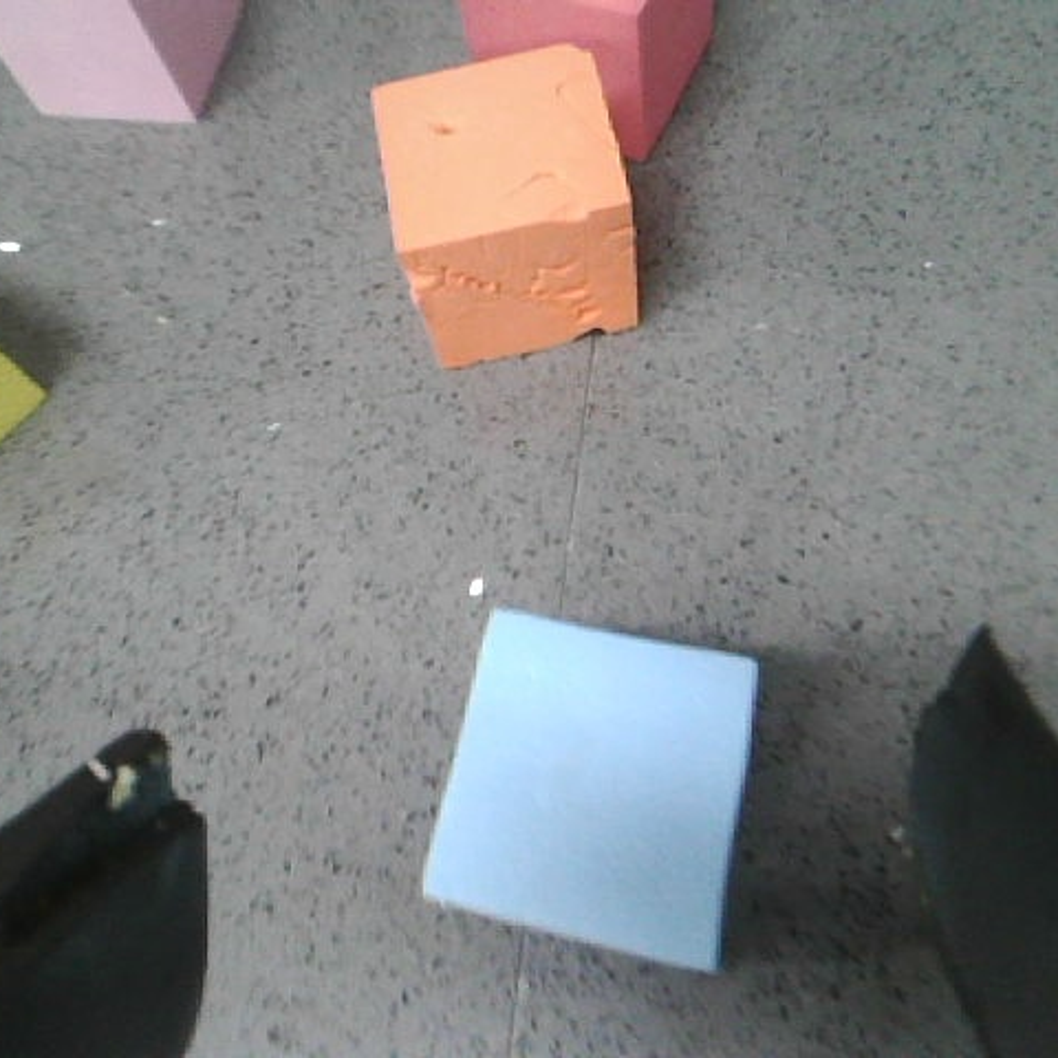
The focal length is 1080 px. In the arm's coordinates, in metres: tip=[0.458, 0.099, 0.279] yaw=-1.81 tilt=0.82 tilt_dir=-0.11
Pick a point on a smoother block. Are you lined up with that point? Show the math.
Smoother block: pixel (503, 170)
Where the gripper would land if it went straight down: (625, 907)
Offset right in the picture ~ -0.023 m
Offset up in the picture ~ 0.183 m
Picture right, in the arm's axes = (cos(yaw), sin(yaw)) = (cos(-1.81), sin(-1.81)) = (-0.237, -0.972)
Picture up, in the arm's axes = (-sin(yaw), cos(yaw)) = (0.972, -0.237)
Move = offset right * picture right + offset up * picture up = -0.023 * (-0.237, -0.972) + 0.183 * (0.972, -0.237) = (0.183, -0.021) m
Target = tip + move = (0.458, 0.099) + (0.183, -0.021) = (0.641, 0.078) m
Distance to move = sqrt(0.183**2 + (-0.021)**2) = 0.184 m
Lined up (within 0.02 m)? 0.184 >= 0.02, so no
